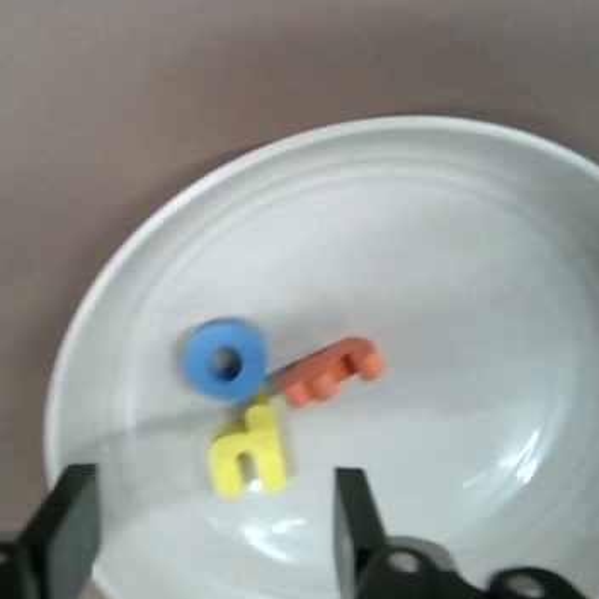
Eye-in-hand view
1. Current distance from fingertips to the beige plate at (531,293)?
It's 4.4 inches.
